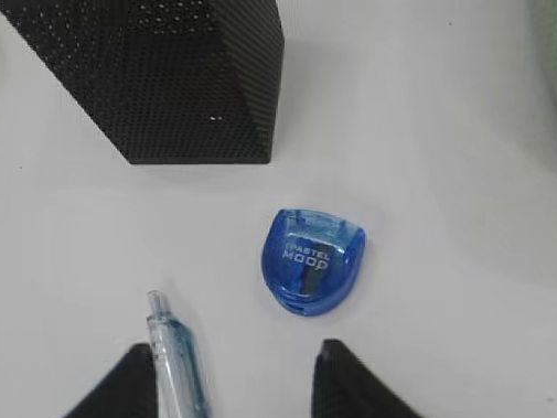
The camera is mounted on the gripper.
The span of the blue pencil sharpener @ x=313, y=261 from edge to edge is 38 millimeters.
The direct distance between the pen holder @ x=169, y=66 and the blue-capped pen @ x=181, y=376 works out to 117 millimeters.
